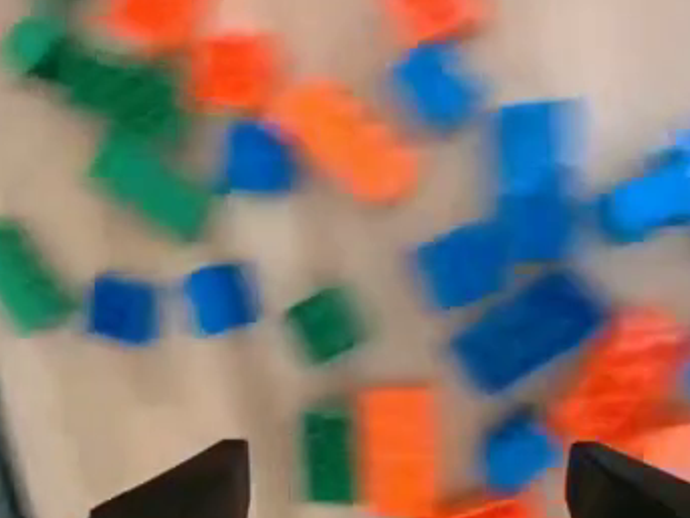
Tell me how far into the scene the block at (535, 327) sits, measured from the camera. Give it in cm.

28 cm

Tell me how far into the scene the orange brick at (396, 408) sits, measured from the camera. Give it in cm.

31 cm

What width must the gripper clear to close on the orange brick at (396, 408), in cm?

4 cm

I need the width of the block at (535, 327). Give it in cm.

3 cm

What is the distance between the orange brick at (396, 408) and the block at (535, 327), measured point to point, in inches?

3 in

